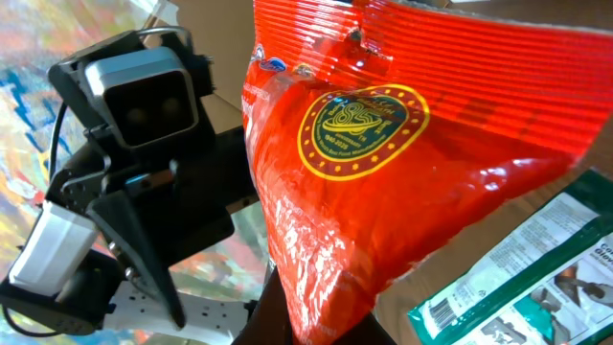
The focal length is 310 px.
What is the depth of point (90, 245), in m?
0.32
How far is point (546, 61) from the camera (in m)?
0.07
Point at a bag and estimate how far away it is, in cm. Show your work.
Position in the image: (422, 109)
Opposite edges: (252, 172), (564, 172)
Span in pixels = 564 − 252 = 312 px
Actual span ≈ 7.6 cm
Depth = focal length × actual span / span in pixels = 310 × 7.6 / 312 = 7.6 cm
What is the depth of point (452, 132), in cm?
7.3
